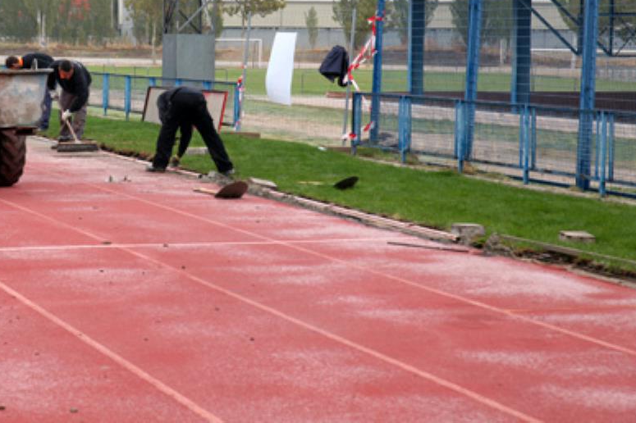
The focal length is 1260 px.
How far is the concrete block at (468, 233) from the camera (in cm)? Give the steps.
Opposite edges: (450, 232), (485, 232)
True size ~ 34.8 cm
Size in the image = 485 - 450 = 35 px
Depth = focal length * true size / size in the image = 1260 * 34.8 / 35 = 1252.8 cm
